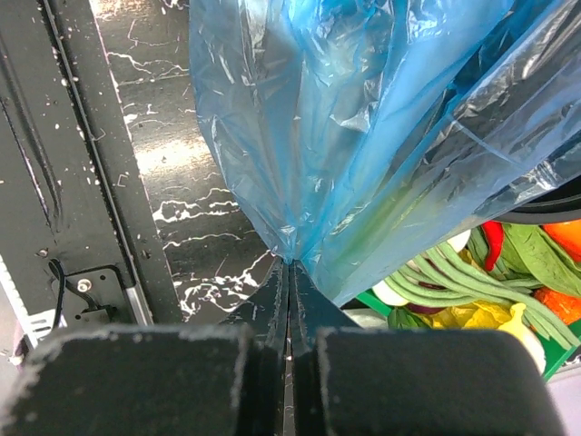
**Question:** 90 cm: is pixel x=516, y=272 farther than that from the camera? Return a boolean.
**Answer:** false

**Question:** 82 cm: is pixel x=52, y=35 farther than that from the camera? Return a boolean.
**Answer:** false

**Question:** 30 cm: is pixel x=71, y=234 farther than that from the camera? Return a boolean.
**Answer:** true

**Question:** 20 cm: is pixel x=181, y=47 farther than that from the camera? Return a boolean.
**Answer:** true

